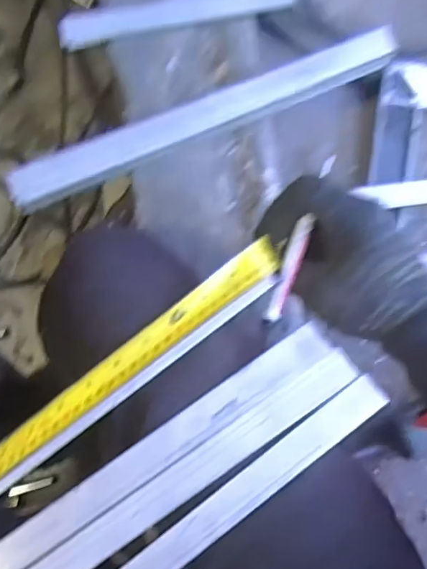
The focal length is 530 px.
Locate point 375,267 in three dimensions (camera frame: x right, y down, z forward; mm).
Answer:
(108, -7, 394)

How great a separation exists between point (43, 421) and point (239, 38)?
17.73 inches

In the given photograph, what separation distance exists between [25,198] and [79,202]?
0.418 meters

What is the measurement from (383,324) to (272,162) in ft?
0.818

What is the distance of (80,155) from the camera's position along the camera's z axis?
20.63 inches

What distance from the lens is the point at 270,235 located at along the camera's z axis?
1.390ft

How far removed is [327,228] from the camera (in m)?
0.412

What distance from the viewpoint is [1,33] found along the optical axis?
0.985m

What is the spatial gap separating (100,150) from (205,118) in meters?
0.107

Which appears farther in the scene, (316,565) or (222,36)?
(222,36)

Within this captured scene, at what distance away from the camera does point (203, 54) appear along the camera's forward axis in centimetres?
60.3

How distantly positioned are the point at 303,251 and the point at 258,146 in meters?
0.200

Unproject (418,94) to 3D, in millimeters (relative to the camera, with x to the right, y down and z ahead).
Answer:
(221, -201, 695)

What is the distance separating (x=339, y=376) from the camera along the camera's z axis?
1.218 feet

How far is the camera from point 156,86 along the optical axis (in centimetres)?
57.9

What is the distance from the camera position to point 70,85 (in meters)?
0.928

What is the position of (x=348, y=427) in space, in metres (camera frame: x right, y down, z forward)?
(0.091, 0.099, 0.367)

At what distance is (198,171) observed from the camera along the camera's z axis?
22.37 inches

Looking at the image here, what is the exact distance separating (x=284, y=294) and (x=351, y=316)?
5.0 cm
